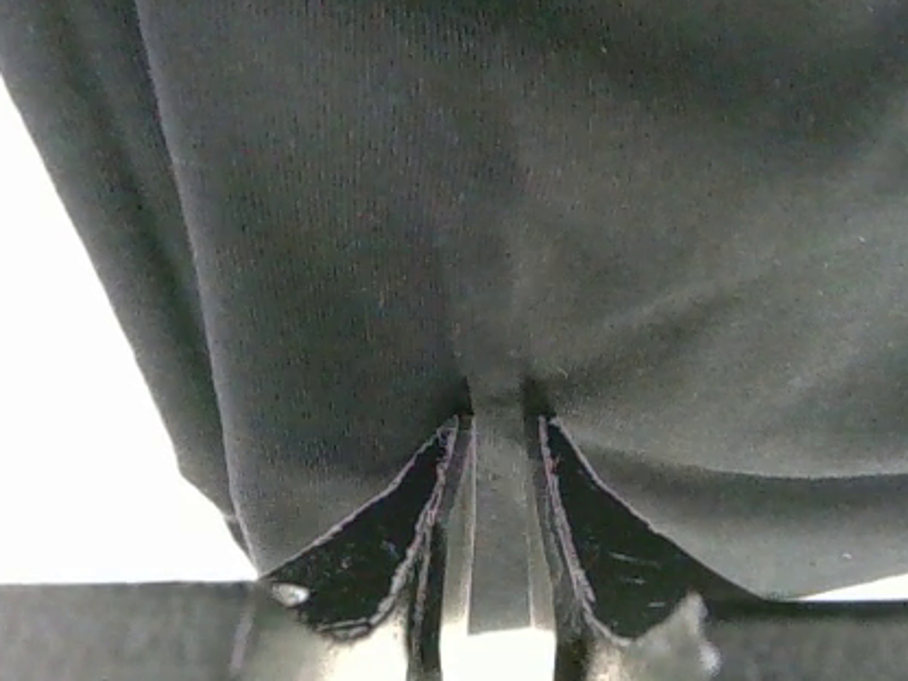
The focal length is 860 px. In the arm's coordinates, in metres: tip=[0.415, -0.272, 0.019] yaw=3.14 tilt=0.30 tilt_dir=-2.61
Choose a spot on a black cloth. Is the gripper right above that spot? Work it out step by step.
Black cloth: at (751, 125)
Where the gripper would land: (496, 433)
Gap right in the image ≈ 0.030 m
Gap up in the image ≈ 0.062 m
Image right, in the arm's axes = (cos(yaw), sin(yaw)) = (cos(3.14), sin(3.14)) = (-1.000, 0.002)
Image up, in the arm's axes = (-sin(yaw), cos(yaw)) = (-0.002, -1.000)
Move = gap right · image right + gap up · image up = 0.030 · (-1.000, 0.002) + 0.062 · (-0.002, -1.000) = (-0.030, -0.062) m
New position = tip + move = (0.415, -0.272) + (-0.030, -0.062) = (0.385, -0.334) m
Distance to move = √((-0.030)² + (-0.062)²) = 0.069 m
Lined up (within 0.02 m)? 0.069 ≥ 0.02, so no
